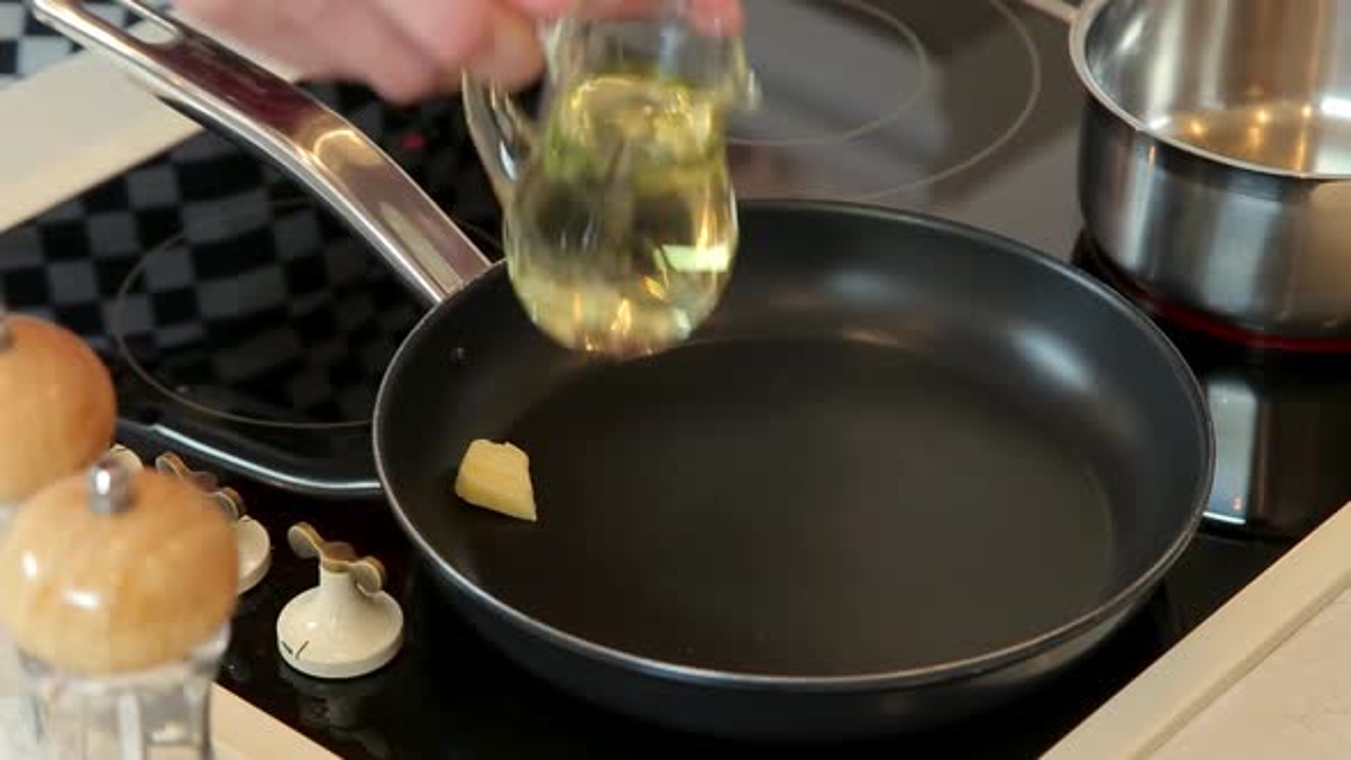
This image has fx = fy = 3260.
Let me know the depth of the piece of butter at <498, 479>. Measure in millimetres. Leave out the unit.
1057

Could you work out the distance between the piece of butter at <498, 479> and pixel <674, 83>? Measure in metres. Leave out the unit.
0.143

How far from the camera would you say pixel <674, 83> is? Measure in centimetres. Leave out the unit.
101.8

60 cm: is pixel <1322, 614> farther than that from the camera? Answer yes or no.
yes

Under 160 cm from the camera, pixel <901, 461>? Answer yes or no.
yes

